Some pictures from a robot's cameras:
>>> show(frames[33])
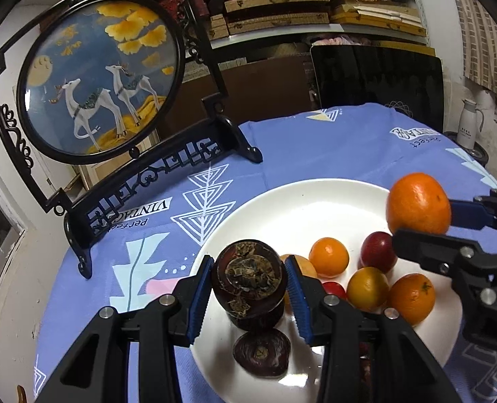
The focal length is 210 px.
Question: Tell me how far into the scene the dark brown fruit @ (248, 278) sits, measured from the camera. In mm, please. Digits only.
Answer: 95

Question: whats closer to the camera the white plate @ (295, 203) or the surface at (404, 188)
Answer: surface at (404, 188)

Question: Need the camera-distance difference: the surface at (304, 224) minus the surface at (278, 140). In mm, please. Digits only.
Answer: -195

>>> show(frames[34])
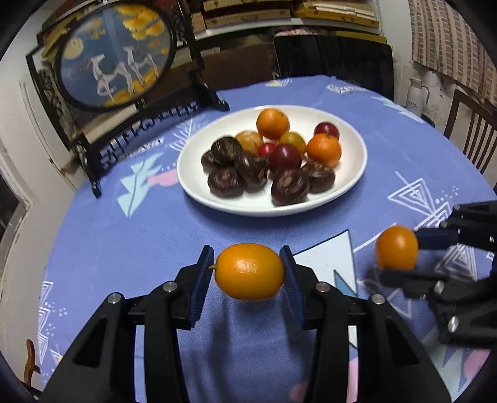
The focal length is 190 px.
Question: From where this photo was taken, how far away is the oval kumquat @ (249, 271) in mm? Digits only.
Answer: 94

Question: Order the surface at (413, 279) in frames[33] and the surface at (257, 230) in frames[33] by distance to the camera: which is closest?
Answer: surface at (413, 279) in frames[33]

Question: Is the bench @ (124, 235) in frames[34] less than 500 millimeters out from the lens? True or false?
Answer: True.

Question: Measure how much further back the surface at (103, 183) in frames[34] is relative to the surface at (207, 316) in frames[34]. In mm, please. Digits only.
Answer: 210

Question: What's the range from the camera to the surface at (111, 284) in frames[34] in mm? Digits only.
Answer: 176

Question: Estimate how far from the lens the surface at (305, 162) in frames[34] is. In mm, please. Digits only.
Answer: 235

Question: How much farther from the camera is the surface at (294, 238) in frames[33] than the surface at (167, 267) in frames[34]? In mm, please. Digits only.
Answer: 36

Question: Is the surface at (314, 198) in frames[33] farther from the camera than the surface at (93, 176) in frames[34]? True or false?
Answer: False.

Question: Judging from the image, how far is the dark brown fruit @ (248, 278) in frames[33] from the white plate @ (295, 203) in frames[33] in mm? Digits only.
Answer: 160

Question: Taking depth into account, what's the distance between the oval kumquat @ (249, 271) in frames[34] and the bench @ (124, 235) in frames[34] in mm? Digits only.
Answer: 218

